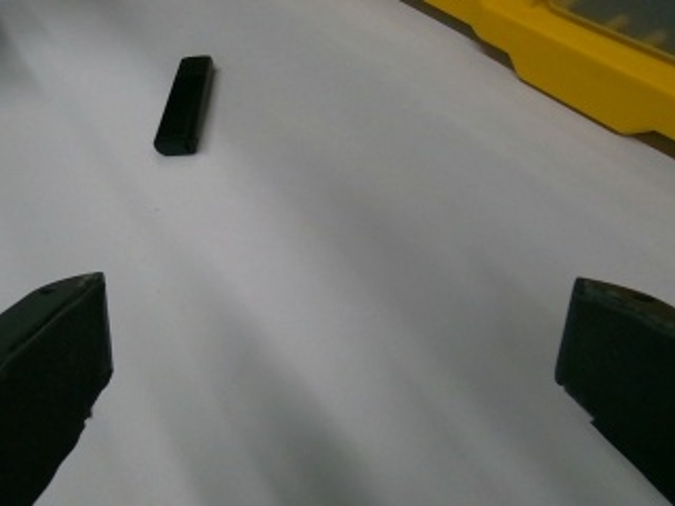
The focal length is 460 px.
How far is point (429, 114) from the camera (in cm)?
19.7
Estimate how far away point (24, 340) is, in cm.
6.4
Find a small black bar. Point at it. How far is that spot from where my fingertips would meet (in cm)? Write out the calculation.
Where the fingertips would meet: pixel (322, 279), depth ≈ 11.2 cm
Small black bar: pixel (176, 142), depth ≈ 19.6 cm
Forward = object depth - fingertip depth = 19.6 - 11.2 = 8.4 cm
Right of the fingertips ≈ -5.6 cm
Down from the fingertips ≈ -5.4 cm
Total distance = √(forward² + right² + down²) = √(8.4² + (-5.6)² + (-5.4)²) = 11.4 cm
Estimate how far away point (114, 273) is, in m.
0.17
